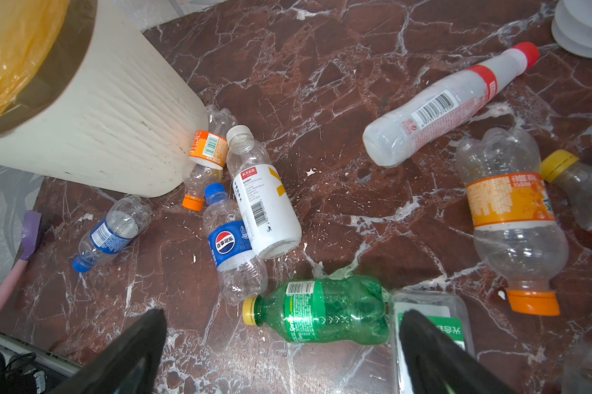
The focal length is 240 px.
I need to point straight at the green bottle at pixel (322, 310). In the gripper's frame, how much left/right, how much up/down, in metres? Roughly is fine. Right 0.04 m and down 0.13 m
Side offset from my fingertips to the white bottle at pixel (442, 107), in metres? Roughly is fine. Right 0.17 m
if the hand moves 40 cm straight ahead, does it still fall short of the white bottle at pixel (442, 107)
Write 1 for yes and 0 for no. 0
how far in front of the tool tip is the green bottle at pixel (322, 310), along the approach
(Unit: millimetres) 102 mm
